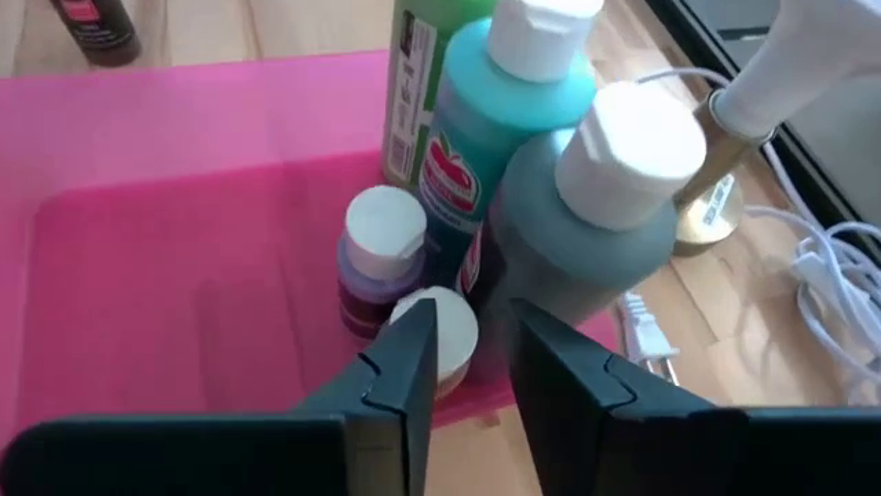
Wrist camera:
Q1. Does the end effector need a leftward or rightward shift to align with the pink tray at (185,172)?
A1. Left.

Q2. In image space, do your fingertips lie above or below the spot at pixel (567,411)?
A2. Above.

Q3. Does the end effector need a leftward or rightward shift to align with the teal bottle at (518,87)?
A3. Right.

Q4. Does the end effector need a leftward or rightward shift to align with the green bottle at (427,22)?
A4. Left.

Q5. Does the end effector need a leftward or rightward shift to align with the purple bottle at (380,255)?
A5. Left.

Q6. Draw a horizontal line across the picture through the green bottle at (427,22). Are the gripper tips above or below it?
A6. Below.

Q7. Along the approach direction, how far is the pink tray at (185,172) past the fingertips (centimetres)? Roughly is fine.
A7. 16 centimetres.

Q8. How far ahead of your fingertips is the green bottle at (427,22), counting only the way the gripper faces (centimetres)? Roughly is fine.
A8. 9 centimetres.

